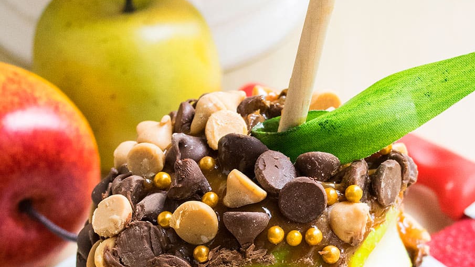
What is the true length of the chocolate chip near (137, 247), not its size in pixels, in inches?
0.6 inches
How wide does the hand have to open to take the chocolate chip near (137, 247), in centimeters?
1.0 centimeters
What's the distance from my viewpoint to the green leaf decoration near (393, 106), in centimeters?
37.0 centimeters
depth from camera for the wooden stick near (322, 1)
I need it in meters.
0.350 meters
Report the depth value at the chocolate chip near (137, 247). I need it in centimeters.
36.0 centimeters
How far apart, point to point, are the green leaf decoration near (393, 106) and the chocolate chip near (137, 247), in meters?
0.074 meters
